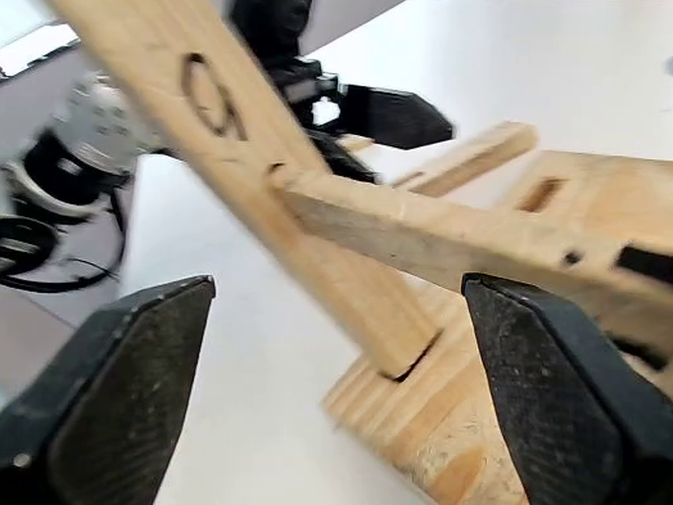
**Do you think the surface at (335, 276) or the crossbar @ (454, 229) is closer to the camera?**
the crossbar @ (454, 229)

**Do you think the surface at (136, 398) or the surface at (64, 229) is closer to the camera?**
the surface at (136, 398)

**Do you think the surface at (181, 309) or the surface at (360, 282) is closer to the camera?**
the surface at (181, 309)

**Estimate the distance from the camera to the surface at (667, 292). [centimeters]**
about 7.5 cm

**Distance, the surface at (100, 392) to the surface at (335, 276), in centimeters?**
about 12.5 cm

